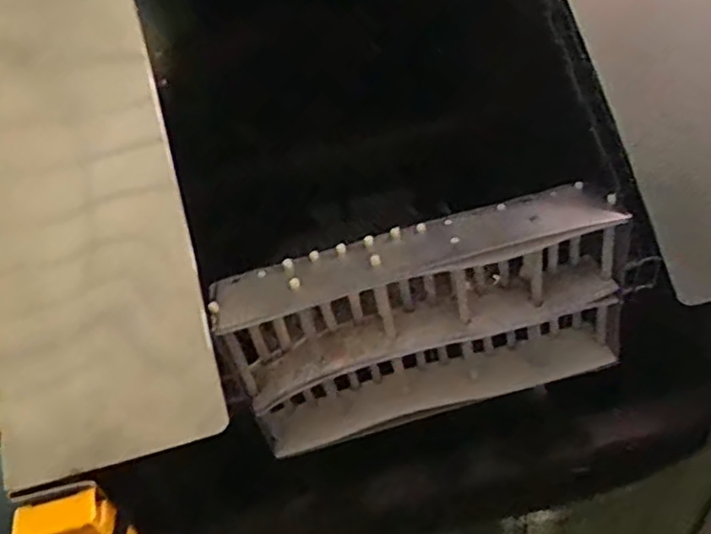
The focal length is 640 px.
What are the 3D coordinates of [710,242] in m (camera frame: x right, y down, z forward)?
(0.333, -0.023, 0.603)

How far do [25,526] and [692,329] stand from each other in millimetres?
732

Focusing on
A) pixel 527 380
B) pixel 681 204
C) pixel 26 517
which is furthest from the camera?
pixel 527 380

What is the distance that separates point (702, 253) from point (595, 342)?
0.207m

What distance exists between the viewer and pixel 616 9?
1.070m

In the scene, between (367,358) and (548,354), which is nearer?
(367,358)

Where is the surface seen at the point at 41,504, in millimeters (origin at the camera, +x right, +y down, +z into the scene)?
(-277, 209, 568)

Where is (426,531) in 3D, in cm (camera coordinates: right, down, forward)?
(9.7, 36.2, 88.1)

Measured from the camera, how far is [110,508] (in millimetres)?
574

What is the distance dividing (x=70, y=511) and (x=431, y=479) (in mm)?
480

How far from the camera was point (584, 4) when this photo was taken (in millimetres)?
1076

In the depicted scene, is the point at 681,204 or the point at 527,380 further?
the point at 527,380

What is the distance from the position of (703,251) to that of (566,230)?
0.411ft

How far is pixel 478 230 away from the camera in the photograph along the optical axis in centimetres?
63.8

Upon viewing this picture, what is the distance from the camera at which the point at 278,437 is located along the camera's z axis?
2.504 ft

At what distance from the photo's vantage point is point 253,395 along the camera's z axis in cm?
68.5

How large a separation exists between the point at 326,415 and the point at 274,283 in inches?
8.58

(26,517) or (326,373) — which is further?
(326,373)

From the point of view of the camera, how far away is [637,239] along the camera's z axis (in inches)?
27.61

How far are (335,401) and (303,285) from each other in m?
0.216

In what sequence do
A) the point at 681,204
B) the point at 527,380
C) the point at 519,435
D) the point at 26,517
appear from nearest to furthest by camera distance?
the point at 26,517 < the point at 681,204 < the point at 527,380 < the point at 519,435

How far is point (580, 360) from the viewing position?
76.4 centimetres

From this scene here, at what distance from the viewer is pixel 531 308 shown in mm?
705
